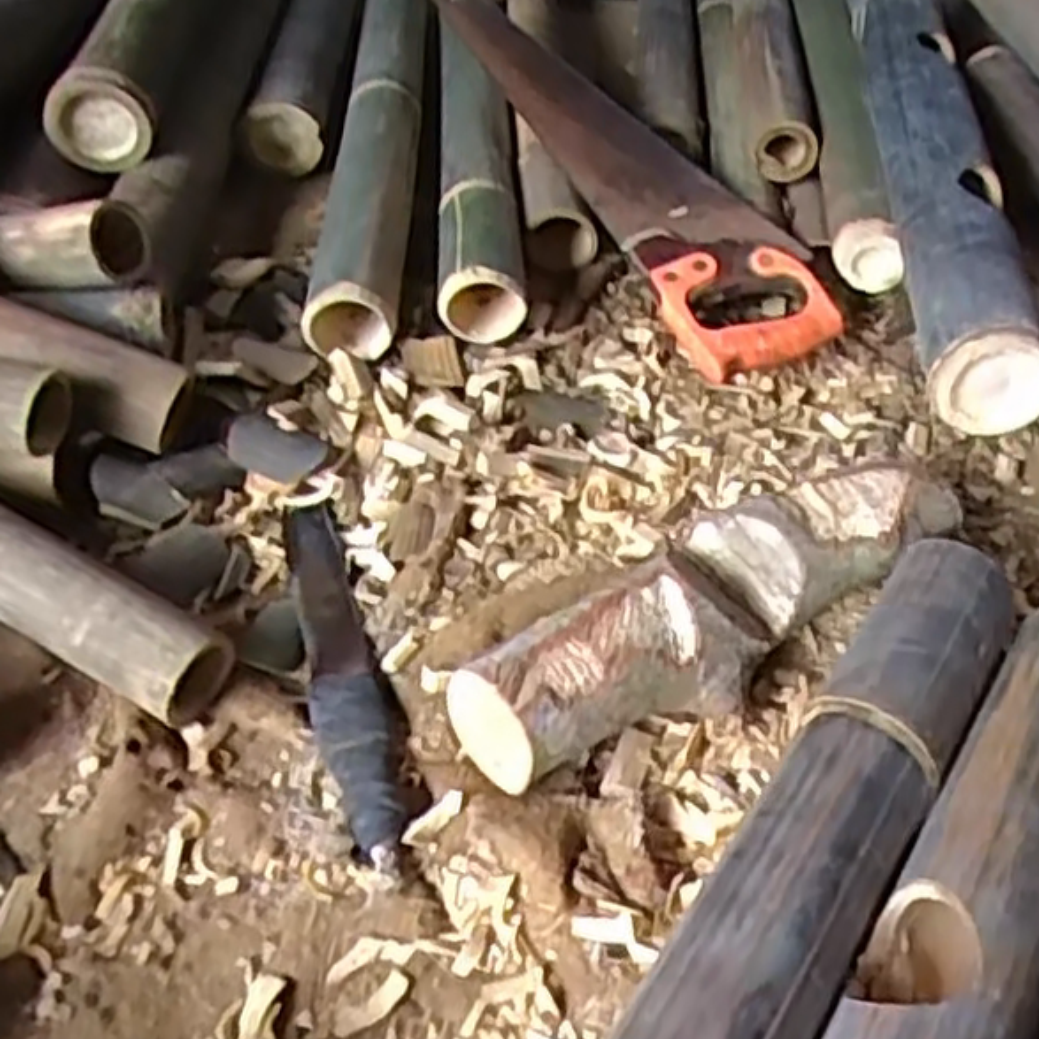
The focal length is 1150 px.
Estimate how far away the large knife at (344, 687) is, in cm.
63.7
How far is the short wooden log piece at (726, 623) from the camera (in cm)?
65.6
